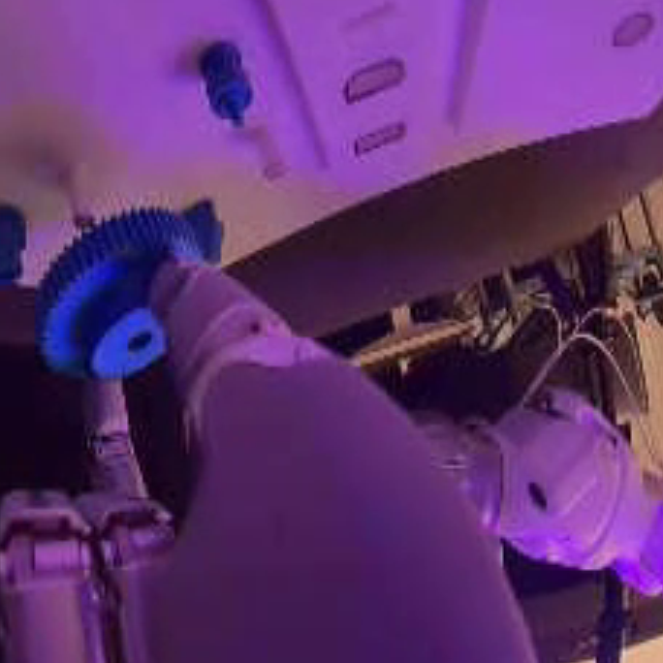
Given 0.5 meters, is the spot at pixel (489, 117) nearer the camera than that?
yes
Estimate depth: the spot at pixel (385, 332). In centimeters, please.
169.7 centimeters or so.
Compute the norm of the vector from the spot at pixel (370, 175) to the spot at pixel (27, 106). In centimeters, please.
~17.1 centimeters
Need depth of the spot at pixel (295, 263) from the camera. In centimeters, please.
Roughly 32.7 centimeters from the viewpoint.
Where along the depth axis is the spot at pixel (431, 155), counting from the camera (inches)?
I'd estimate 8.8 inches.
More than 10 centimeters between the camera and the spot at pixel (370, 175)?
yes
